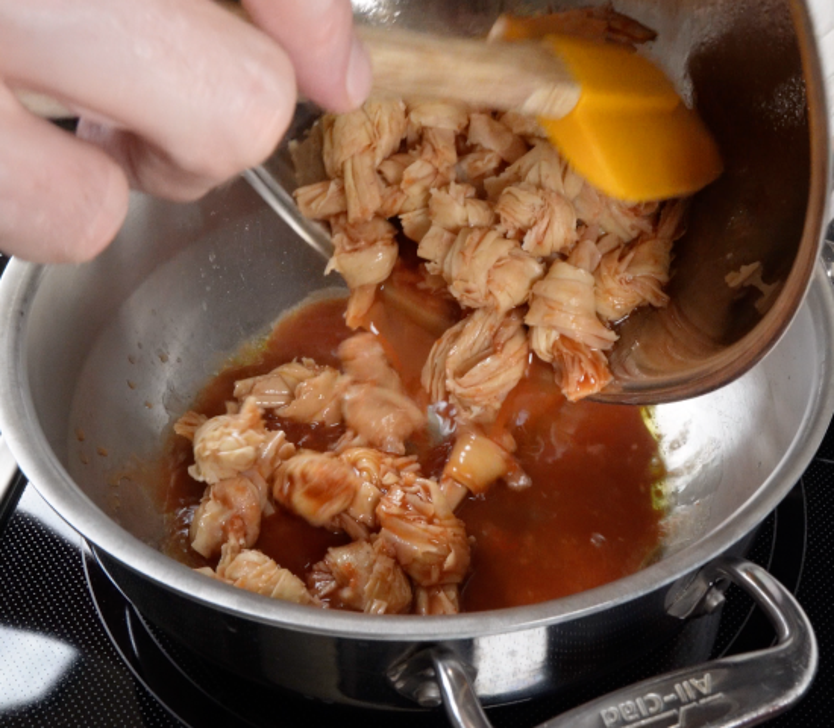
**Question:** how far the orange silicone spatula at pixel column 561, row 96 from the wooden spoon handle at pixel column 445, row 72
Answer in centimeters. Answer in a sentence.
**Answer:** From the orange silicone spatula at pixel column 561, row 96 to the wooden spoon handle at pixel column 445, row 72 it is 4.4 cm.

